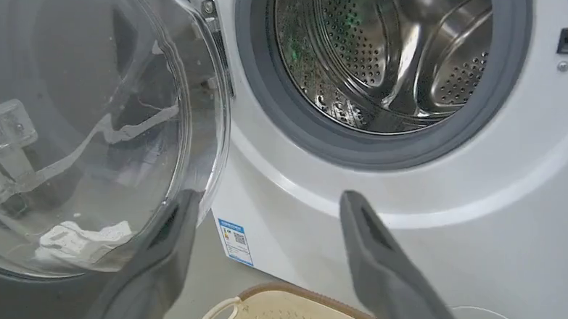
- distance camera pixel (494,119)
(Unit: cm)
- Depth: 38.1 cm.
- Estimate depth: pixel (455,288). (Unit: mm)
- 478 mm or so.
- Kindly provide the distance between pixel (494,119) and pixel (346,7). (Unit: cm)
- Just about 46.0 cm.
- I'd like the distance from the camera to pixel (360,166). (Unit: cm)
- About 49.5 cm.
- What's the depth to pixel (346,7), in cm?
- About 74.6 cm from the camera.
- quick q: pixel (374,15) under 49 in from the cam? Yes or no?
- Yes.
